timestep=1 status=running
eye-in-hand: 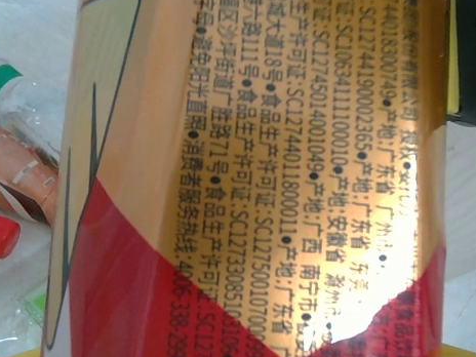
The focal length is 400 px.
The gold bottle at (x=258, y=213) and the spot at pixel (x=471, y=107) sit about 105 mm from each other.
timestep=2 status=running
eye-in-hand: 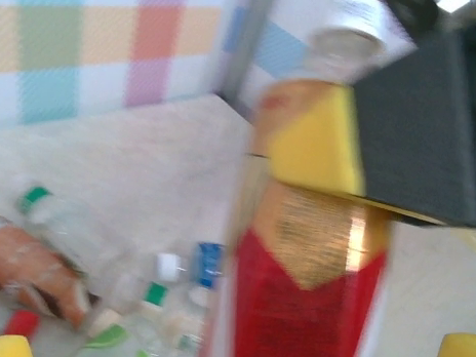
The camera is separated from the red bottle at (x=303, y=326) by 136 mm.
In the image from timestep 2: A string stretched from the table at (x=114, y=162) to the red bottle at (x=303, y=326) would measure 495 mm.
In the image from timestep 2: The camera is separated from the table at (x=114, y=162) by 582 mm.
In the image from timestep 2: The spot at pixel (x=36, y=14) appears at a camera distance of 509 mm.
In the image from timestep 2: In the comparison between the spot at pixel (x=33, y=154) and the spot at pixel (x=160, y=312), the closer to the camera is the spot at pixel (x=160, y=312).
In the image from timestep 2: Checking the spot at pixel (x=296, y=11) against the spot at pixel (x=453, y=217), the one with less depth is the spot at pixel (x=453, y=217).
